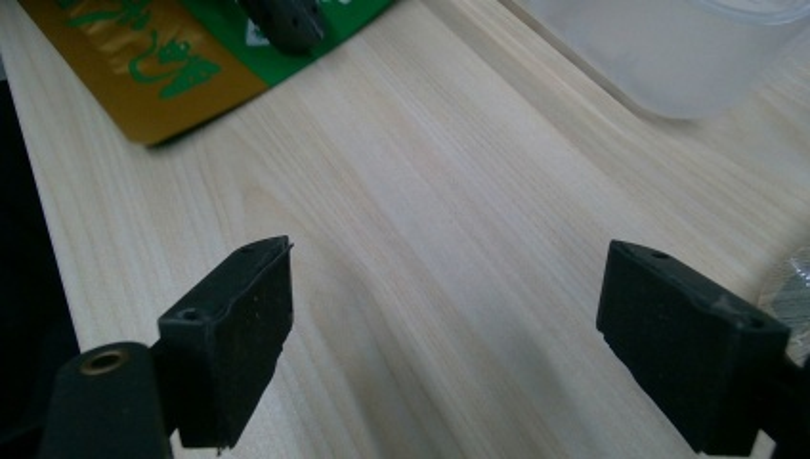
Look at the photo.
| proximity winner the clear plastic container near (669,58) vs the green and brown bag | clear plastic container |
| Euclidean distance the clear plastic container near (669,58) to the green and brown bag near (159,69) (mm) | 203 |
